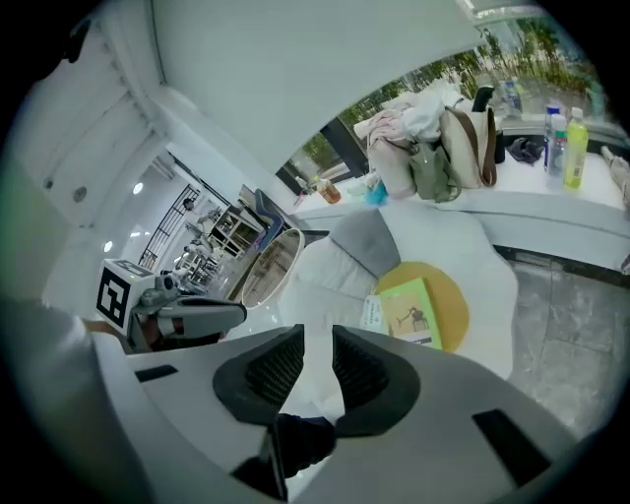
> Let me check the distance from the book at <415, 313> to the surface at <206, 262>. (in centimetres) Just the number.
414.6
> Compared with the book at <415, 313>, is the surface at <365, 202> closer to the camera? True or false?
False
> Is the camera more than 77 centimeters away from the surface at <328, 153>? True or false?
True
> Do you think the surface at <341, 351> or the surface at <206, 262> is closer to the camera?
surface at <341, 351>
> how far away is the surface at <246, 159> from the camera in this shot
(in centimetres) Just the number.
131.7
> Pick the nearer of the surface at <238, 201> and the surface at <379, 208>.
surface at <379, 208>
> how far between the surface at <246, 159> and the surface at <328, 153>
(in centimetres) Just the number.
84.4
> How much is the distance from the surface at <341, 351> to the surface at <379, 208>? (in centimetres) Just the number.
67.3
